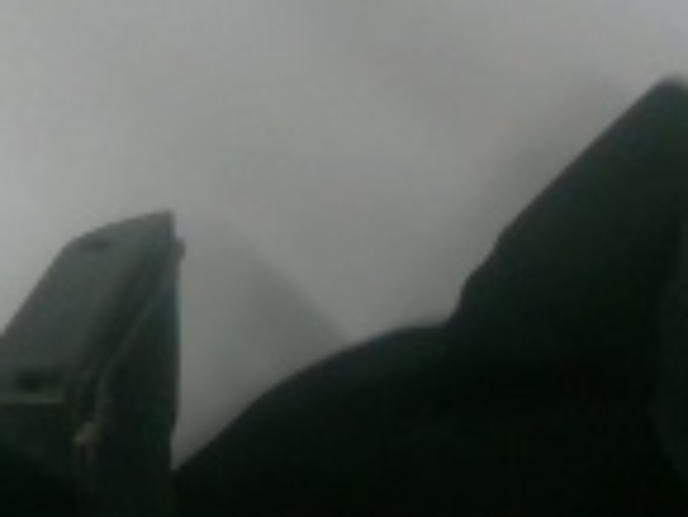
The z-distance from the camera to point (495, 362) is 94 mm.
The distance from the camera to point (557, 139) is 125 mm.
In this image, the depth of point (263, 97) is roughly 127 mm.
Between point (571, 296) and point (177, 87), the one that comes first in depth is point (571, 296).
